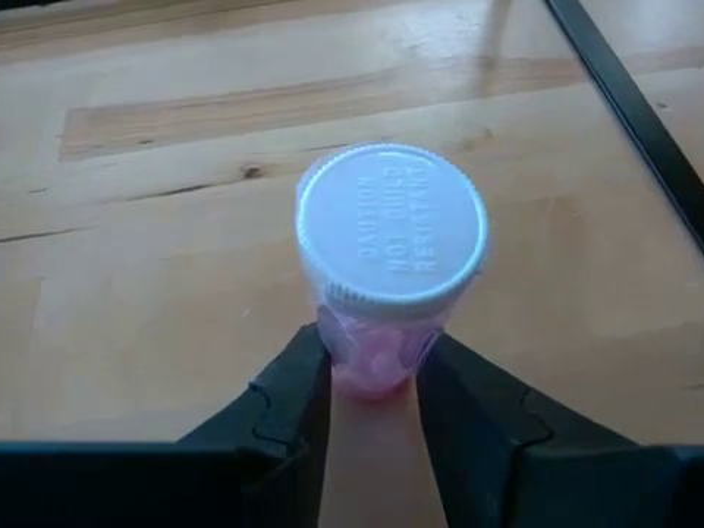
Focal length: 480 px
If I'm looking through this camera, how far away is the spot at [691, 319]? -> Its depth is about 12.5 centimetres.
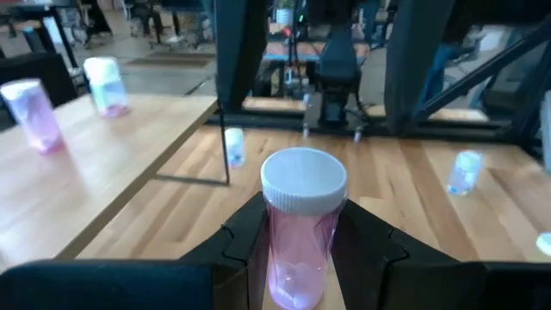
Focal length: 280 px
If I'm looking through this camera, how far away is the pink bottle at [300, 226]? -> Its depth is about 8.5 centimetres.
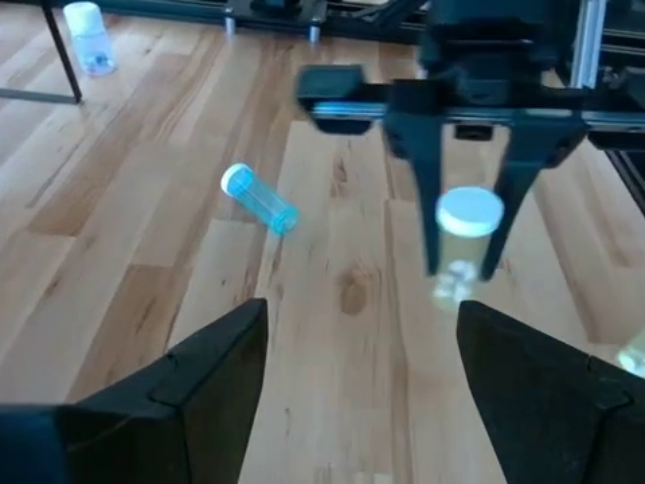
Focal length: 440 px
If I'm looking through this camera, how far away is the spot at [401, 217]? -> Its depth is about 34.7 centimetres.
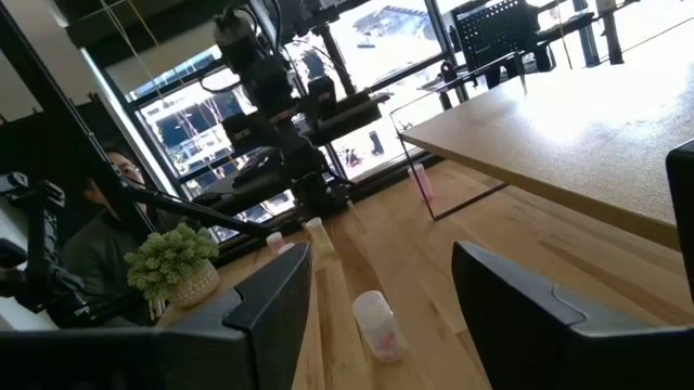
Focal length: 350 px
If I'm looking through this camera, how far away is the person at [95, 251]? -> Its depth is about 112.1 centimetres.
